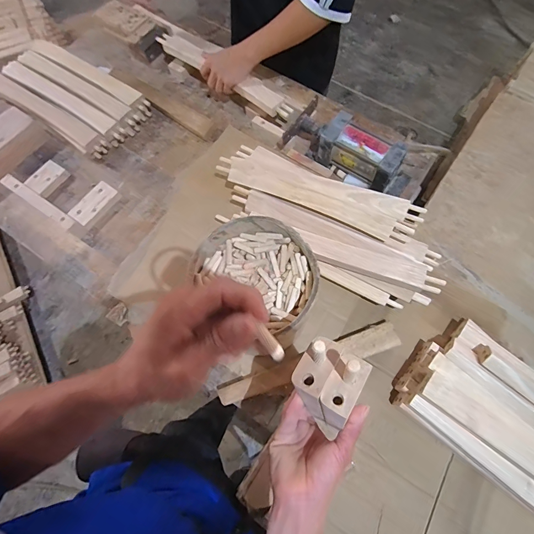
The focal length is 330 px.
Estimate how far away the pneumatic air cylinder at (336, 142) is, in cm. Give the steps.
Edges: (288, 125), (410, 179)
Real size ~ 32.1 cm
Size in the image = sqrt((410 - 288)**2 + (179 - 125)**2) = 133 px
Depth = focal length * real size / size in the image = 330 * 32.1 / 133 = 79.6 cm
